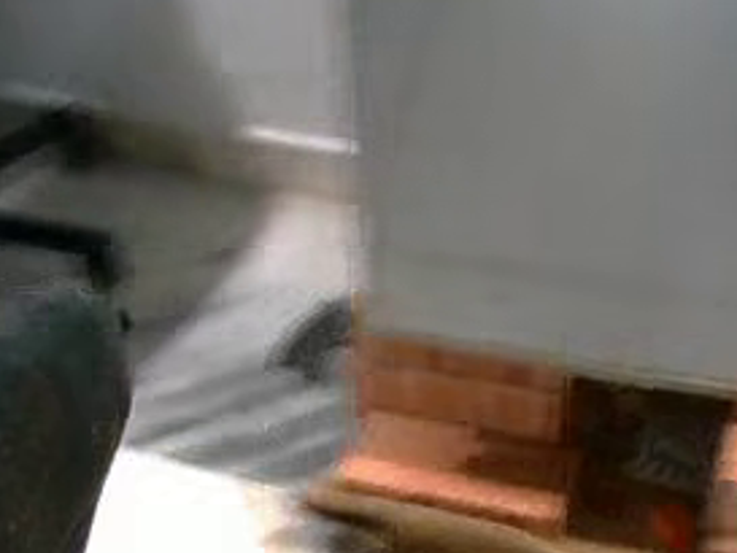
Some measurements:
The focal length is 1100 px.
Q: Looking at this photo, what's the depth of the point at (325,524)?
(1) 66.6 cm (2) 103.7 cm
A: 2
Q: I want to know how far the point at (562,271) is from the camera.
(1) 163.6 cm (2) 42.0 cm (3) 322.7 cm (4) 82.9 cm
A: 4
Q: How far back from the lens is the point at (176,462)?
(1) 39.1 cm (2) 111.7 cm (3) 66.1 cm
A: 2
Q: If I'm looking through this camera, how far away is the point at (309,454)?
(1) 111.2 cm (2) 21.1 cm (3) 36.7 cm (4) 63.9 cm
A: 1
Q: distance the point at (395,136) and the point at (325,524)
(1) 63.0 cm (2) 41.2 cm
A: 2
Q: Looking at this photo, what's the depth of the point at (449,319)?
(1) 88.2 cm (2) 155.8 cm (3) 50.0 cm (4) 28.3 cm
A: 1
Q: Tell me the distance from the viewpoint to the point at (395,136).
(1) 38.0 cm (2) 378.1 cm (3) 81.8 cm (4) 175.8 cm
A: 3
